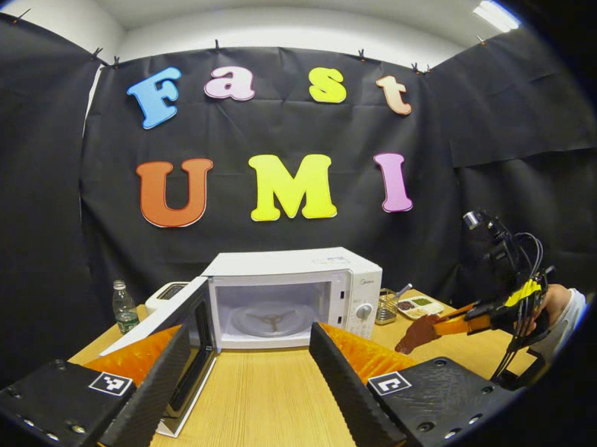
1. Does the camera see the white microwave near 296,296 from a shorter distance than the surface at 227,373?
No
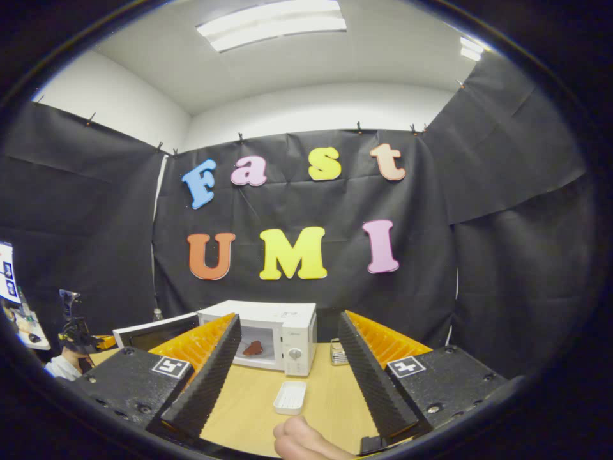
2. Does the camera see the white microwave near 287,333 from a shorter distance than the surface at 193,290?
Yes
